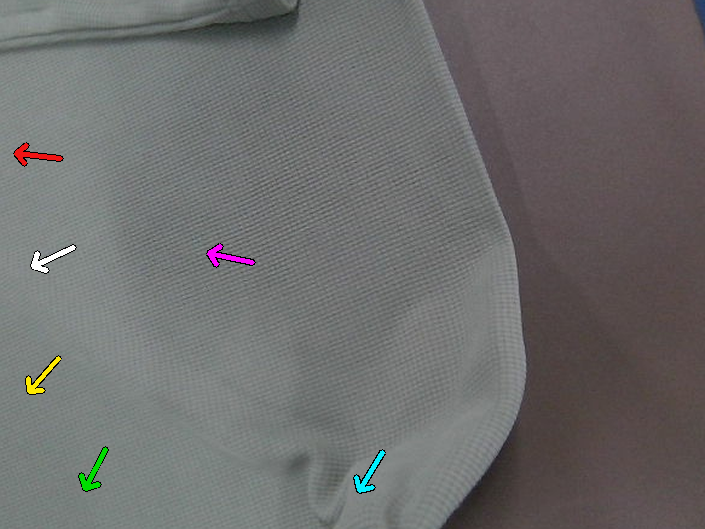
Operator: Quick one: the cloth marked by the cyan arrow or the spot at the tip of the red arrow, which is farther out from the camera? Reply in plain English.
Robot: Probably the spot at the tip of the red arrow.
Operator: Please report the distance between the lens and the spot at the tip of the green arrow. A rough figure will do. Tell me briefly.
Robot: Looks like 10 in.
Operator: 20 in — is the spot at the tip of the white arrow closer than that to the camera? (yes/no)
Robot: Yes
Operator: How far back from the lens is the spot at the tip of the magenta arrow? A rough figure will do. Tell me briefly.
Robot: 9 in, roughly.
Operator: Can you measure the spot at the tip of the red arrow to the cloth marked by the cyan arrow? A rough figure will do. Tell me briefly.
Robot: roughly 9 in
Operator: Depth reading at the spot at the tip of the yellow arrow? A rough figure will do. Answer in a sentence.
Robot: That's 10 in.
